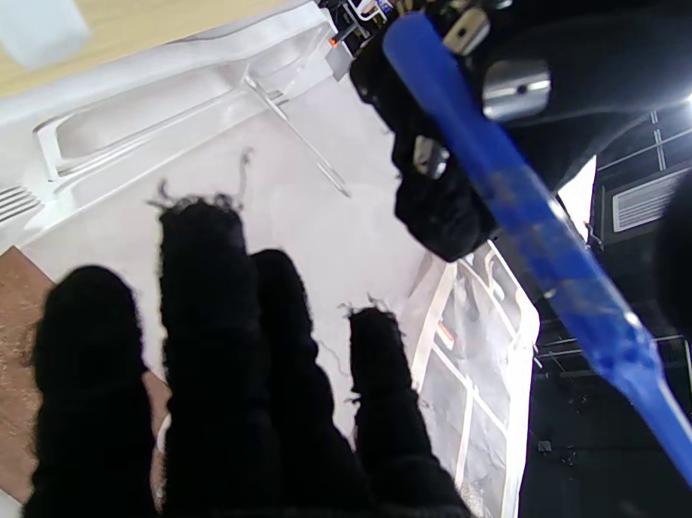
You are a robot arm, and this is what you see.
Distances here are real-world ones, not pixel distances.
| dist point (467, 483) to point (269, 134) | 0.75m |
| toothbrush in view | Y |
